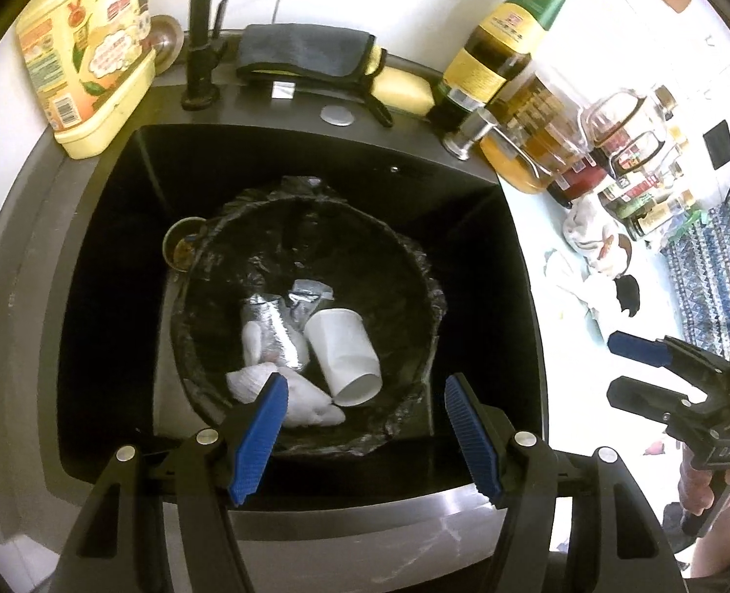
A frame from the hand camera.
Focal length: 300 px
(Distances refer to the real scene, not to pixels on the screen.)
The distance from pixel x=327, y=164 to pixel x=237, y=222 is 0.106 m.
The distance from pixel x=255, y=166 to pixel x=161, y=273 is 0.186 m.
The distance from pixel x=160, y=116 to pixel x=621, y=253 is 0.588 m.
The range from the camera to pixel x=161, y=273 is 0.322 m.
Pixel x=621, y=253 is more remote from the camera than pixel x=270, y=371 by 0.051 m.
The distance from the camera to pixel x=237, y=222 is 0.266 m.
In this image, the depth of pixel x=327, y=164 is roughly 0.284 m.
